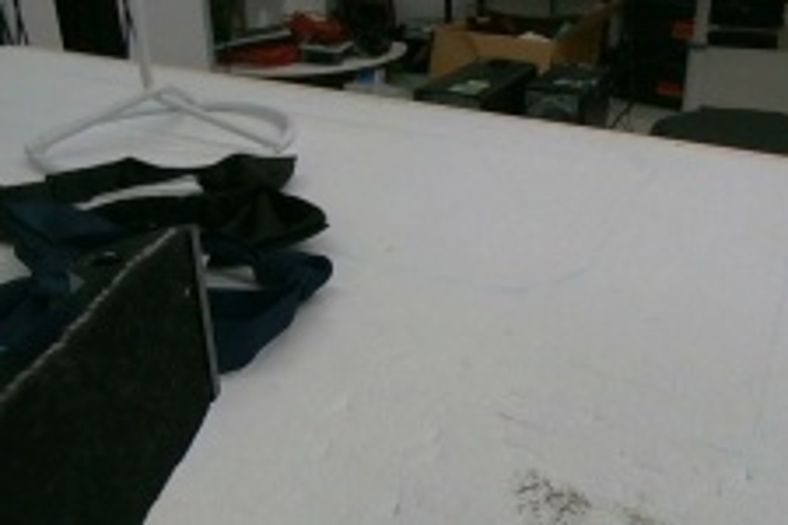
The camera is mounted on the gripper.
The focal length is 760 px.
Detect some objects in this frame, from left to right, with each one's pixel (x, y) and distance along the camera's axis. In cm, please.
- white desk: [292, 71], 287.9 cm
- cardboard box: [579, 40], 269.7 cm

